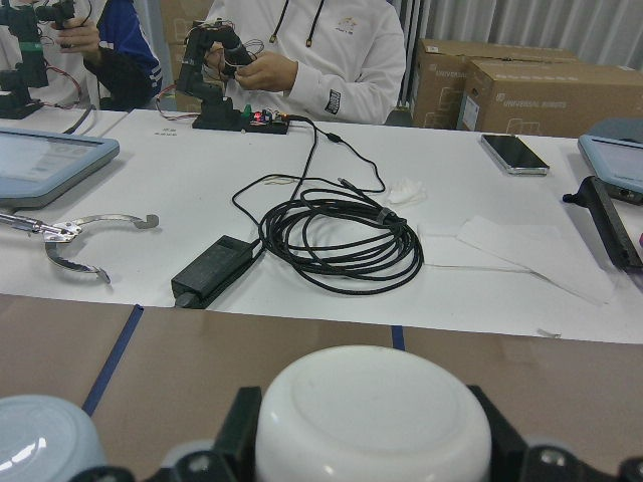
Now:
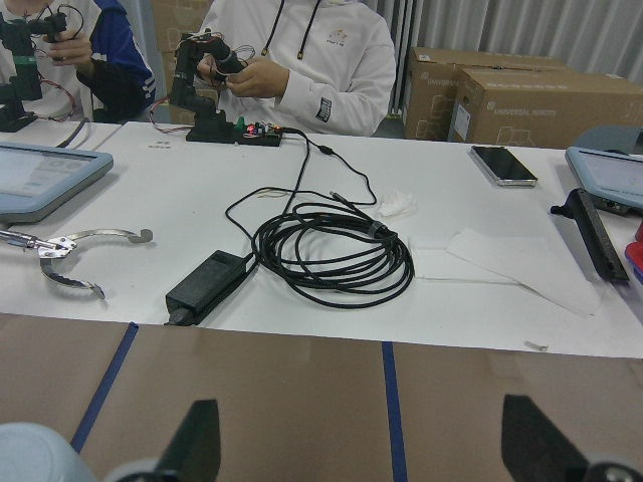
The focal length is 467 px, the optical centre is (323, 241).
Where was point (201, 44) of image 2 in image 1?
[211, 32]
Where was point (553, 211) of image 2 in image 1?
[565, 199]
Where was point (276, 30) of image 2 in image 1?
[285, 17]
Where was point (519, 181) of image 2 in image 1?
[531, 169]
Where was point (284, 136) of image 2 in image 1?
[292, 123]
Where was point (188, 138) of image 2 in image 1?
[194, 125]
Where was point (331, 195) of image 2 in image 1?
[339, 182]
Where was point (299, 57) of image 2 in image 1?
[308, 45]
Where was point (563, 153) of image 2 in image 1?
[575, 141]
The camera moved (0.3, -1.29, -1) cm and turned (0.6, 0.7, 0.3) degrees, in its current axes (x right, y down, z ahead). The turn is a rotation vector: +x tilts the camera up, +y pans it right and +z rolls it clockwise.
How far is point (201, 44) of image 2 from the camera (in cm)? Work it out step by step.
Same point in image 1: (211, 32)
Lens distortion: small
Corrected for the turn = (211, 32) rotated by (-0.6, -0.7, -0.3) degrees = (204, 38)
Shift in y = 38 − 44 = -6 px, too small to triangulate
Depth ≈ 94.9 cm
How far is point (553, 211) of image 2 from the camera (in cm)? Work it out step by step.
Same point in image 1: (565, 199)
Lens distortion: small
Corrected for the turn = (565, 199) rotated by (-0.6, -0.7, -0.3) degrees = (557, 203)
Shift in y = 203 − 211 = -8 px, too small to triangulate
Depth ≈ 80.0 cm
